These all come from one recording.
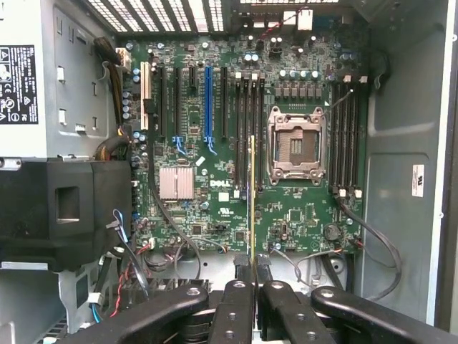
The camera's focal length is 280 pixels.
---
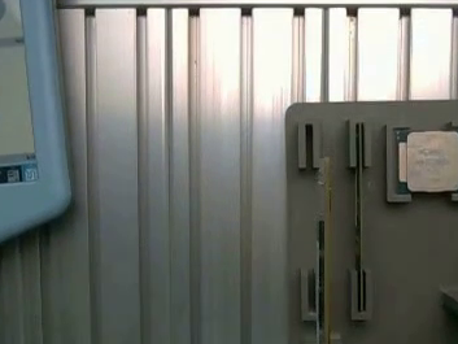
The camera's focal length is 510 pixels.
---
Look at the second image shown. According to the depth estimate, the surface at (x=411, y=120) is 0.374 m from the camera.
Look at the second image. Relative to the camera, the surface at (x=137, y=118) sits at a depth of 0.407 m.
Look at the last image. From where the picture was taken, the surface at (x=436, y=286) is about 0.367 m away.
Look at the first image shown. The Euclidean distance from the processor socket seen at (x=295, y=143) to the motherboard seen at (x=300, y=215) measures 0.096 m.
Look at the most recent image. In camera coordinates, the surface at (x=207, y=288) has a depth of 0.395 m.
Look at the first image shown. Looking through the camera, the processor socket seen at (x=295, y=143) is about 0.370 m away.
